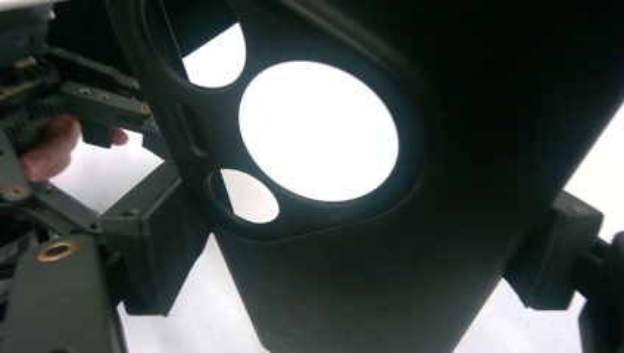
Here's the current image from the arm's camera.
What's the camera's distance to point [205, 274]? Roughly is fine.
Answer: 26 cm
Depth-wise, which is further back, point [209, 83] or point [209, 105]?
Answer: Point [209, 83]
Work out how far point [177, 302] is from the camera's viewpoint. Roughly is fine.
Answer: 25 cm
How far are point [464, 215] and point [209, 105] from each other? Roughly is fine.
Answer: 6 cm
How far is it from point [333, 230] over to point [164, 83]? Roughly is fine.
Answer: 5 cm
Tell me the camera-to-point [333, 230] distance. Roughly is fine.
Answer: 8 cm
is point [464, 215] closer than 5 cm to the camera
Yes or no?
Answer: No
